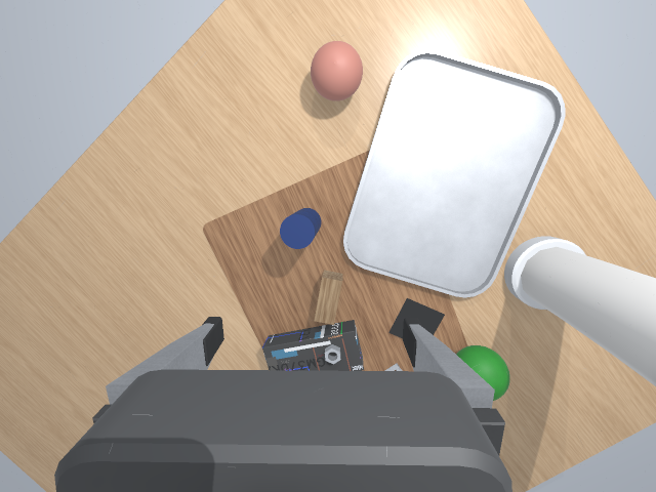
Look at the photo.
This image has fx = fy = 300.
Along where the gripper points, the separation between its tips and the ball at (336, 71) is 0.205 m.
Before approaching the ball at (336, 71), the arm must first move 0.013 m right and 0.169 m up.
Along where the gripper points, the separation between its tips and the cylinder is 0.173 m.
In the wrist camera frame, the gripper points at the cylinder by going up.
